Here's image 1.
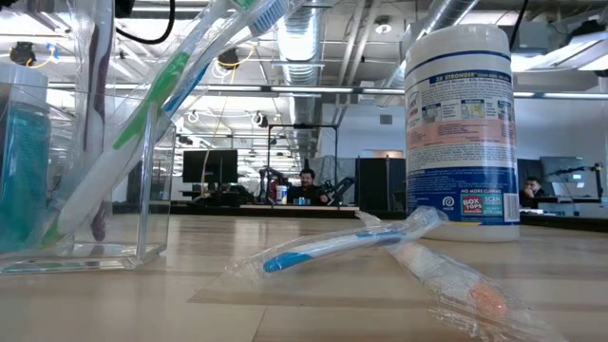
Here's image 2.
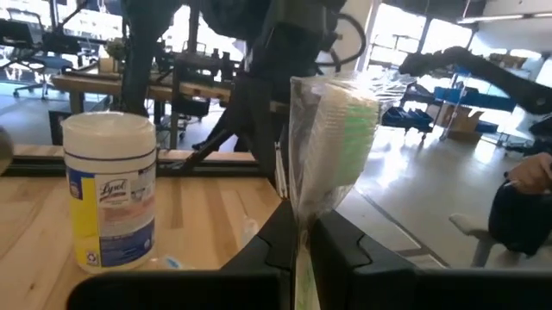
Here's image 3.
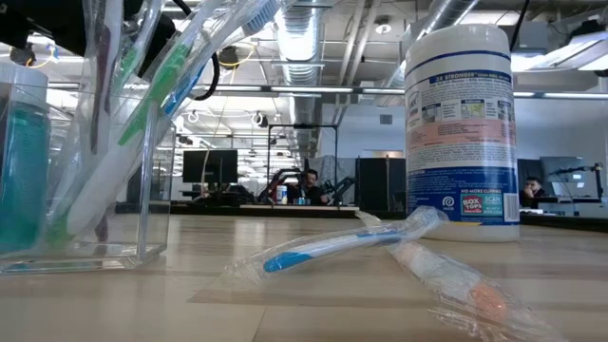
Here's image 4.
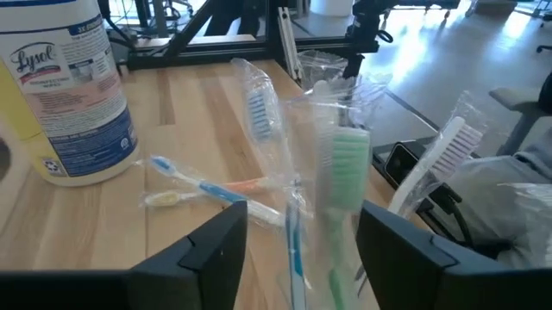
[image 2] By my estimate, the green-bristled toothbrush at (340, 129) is 0.08 m from the camera.
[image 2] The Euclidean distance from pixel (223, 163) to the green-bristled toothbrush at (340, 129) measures 0.73 m.
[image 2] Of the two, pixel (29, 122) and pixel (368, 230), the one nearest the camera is pixel (368, 230).
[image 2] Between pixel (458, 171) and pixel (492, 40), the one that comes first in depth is pixel (458, 171).
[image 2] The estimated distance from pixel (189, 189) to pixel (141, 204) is 0.28 m.
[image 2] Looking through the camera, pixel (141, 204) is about 0.38 m away.
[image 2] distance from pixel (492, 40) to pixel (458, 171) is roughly 2.73 m
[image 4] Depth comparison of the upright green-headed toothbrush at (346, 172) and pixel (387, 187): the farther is pixel (387, 187).
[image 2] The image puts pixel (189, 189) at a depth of 0.66 m.
